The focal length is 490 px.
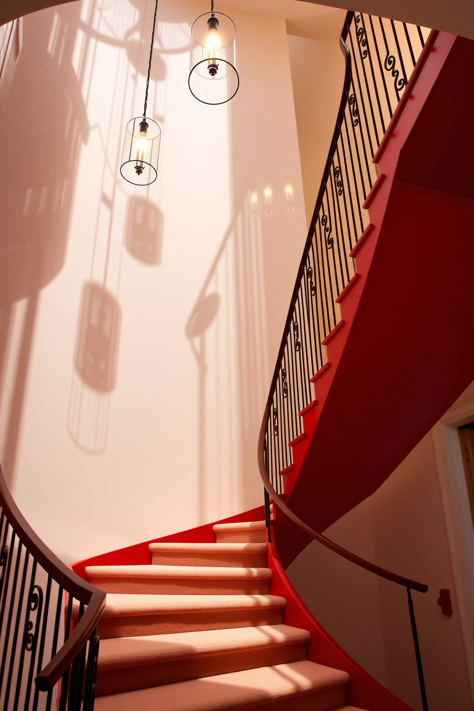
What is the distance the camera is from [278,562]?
368cm

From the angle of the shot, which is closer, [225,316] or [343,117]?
[343,117]

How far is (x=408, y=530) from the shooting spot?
5105 mm

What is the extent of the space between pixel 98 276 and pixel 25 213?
90 cm

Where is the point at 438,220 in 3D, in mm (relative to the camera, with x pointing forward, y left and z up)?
(2812, -1164, 777)

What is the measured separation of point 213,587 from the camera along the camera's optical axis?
345 centimetres

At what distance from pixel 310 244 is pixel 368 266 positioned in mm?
1157

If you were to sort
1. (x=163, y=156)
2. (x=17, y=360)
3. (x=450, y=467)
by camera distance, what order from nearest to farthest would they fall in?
1. (x=17, y=360)
2. (x=450, y=467)
3. (x=163, y=156)

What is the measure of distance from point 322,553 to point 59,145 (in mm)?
5074

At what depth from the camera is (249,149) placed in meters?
6.30

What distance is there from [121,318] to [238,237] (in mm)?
1859

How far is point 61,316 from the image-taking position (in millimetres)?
4422

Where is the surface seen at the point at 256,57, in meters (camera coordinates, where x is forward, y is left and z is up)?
(6.87, -0.28, 4.21)

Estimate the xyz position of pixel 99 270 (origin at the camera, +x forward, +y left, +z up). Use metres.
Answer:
(4.86, 1.37, 0.85)

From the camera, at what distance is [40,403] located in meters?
4.08

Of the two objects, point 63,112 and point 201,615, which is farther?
point 63,112

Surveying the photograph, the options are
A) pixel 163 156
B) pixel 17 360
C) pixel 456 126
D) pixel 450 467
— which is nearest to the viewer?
pixel 456 126

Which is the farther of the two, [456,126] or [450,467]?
[450,467]

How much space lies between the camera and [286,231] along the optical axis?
6.16 metres

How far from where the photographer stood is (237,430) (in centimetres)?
513

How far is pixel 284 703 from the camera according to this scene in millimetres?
2596

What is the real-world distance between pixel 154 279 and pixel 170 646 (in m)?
3.55

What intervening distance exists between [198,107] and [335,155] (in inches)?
83.5
